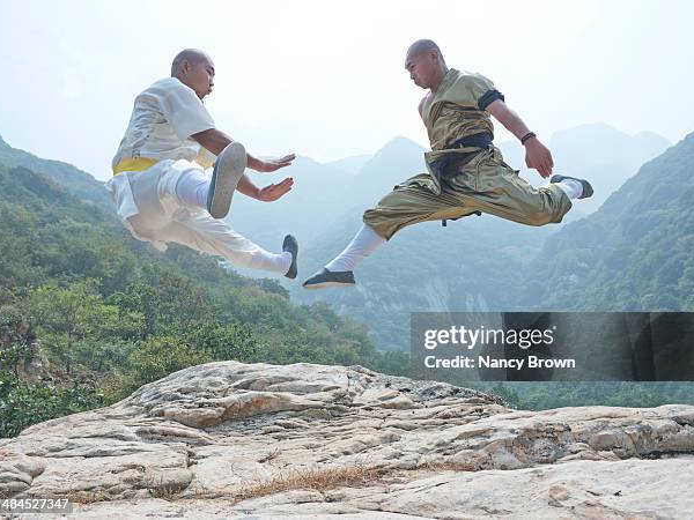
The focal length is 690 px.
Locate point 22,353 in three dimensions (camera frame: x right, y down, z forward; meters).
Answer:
(-8.81, 2.53, 18.64)

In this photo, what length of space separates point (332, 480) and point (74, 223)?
49043 millimetres

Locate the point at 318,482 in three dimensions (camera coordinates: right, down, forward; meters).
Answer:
(-0.23, 1.80, 5.54)

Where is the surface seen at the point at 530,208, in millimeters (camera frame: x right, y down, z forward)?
(997, -280, 3732)

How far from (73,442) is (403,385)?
171 inches

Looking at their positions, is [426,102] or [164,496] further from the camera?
[164,496]

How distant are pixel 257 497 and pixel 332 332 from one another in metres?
51.3

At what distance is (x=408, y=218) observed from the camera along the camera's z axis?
4.04 metres

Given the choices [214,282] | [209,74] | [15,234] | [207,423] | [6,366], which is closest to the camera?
[209,74]

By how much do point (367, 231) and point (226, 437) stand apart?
5.11 metres

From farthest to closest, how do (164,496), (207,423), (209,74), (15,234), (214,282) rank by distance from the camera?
1. (214,282)
2. (15,234)
3. (207,423)
4. (164,496)
5. (209,74)

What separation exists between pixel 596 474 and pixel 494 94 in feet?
7.32

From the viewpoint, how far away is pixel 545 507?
12.0ft

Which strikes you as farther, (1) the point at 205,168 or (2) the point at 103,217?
(2) the point at 103,217

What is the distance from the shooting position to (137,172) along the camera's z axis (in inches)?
145

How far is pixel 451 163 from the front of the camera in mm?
3953

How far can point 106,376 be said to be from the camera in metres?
27.0

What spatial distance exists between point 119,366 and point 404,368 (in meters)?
24.2

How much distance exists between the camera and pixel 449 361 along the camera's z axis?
9.55 meters

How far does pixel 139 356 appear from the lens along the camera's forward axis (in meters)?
24.1

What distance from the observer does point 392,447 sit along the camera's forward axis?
21.9 feet

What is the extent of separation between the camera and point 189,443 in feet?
26.3

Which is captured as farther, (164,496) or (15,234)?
(15,234)
